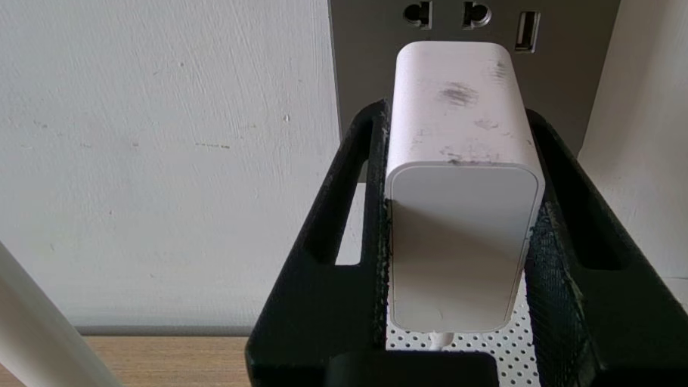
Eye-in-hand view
true distance the dark grey wall socket @ (565, 13) to the white adapter @ (463, 165) (cm) = 8.0
breadth of the white adapter @ (463, 165) (cm) = 2.9
the white adapter @ (463, 165) major axis length (cm) = 7.1
the dark grey wall socket @ (565, 13)/the white adapter @ (463, 165) closer to camera = white adapter
